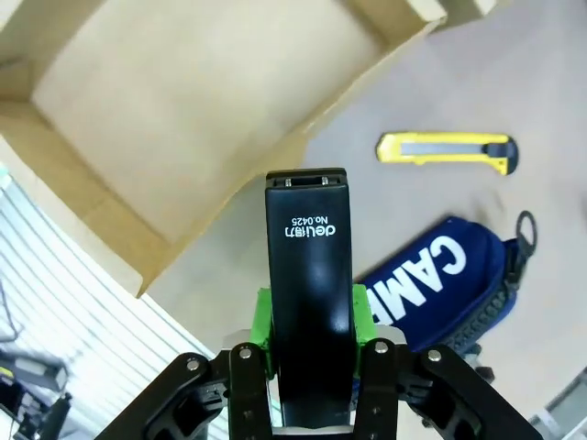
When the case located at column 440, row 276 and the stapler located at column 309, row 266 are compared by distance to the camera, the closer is the stapler.
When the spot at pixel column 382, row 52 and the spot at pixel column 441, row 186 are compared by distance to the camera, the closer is the spot at pixel column 382, row 52.
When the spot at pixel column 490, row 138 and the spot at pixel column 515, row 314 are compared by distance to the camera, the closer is the spot at pixel column 490, row 138.
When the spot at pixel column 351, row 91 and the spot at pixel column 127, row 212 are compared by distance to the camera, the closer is the spot at pixel column 351, row 91.
